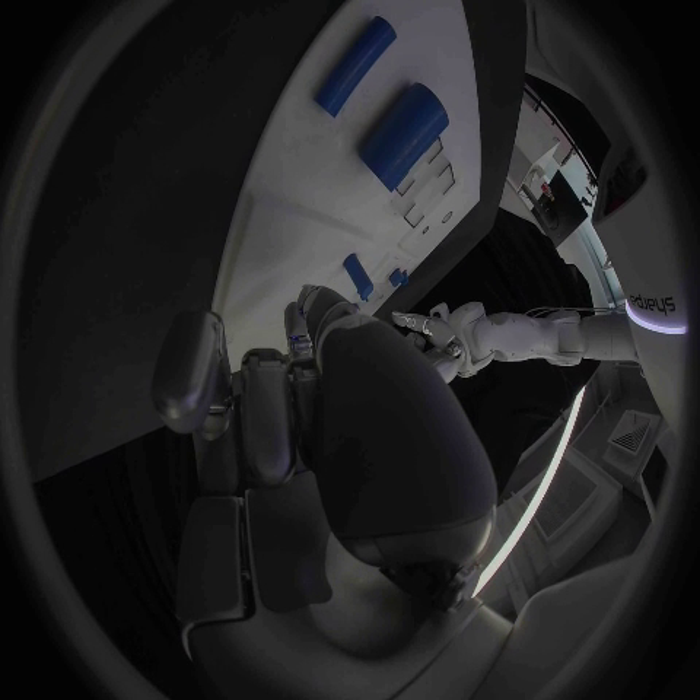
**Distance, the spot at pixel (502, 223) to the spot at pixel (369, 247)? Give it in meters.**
roughly 1.638 meters

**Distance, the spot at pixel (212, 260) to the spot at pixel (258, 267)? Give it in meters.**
roughly 0.035 meters

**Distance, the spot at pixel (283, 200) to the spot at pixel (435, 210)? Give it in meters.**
roughly 0.212 meters

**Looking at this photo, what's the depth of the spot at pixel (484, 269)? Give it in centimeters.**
I'd say 118.9 centimeters.

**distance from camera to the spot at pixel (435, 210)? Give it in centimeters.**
It's 22.5 centimeters away.

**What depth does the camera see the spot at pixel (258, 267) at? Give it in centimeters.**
The camera is 12.8 centimeters from the spot at pixel (258, 267).

